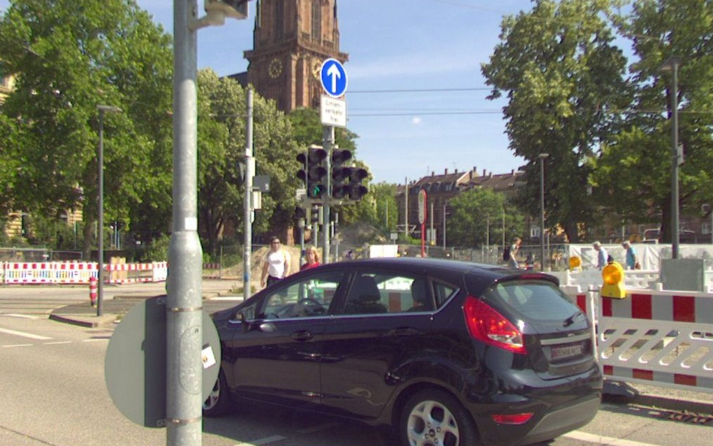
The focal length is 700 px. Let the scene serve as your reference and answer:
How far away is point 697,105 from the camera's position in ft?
142

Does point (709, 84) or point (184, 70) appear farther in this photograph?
point (709, 84)

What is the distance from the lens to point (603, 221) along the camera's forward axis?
55.8 metres

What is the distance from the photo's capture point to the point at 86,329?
1427 cm

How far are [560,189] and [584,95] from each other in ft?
22.3

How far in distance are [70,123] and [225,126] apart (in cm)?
1892

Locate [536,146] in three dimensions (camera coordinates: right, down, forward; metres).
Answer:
(12.28, -5.07, 48.70)

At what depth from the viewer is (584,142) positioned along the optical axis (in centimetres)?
4795

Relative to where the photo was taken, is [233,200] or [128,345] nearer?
[128,345]

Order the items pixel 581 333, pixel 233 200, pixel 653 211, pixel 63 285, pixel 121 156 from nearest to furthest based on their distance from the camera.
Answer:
1. pixel 581 333
2. pixel 63 285
3. pixel 121 156
4. pixel 653 211
5. pixel 233 200

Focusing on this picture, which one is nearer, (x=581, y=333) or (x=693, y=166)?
(x=581, y=333)

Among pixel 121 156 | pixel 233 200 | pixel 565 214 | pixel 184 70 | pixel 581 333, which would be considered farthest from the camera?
pixel 233 200

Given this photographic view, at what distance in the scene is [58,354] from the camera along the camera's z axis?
10091 millimetres

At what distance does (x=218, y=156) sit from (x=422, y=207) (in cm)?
2812

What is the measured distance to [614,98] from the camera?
45.4 meters

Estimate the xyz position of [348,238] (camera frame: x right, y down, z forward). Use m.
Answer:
(-0.68, 1.19, 53.54)

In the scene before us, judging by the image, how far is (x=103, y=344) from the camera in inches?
450

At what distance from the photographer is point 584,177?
161ft

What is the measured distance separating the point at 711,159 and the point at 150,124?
127 ft

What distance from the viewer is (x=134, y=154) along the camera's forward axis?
4335 cm

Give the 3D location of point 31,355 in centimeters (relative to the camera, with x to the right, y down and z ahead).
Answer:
(-479, 190, 996)

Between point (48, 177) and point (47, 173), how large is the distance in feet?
1.58

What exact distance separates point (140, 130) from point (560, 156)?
2847 centimetres
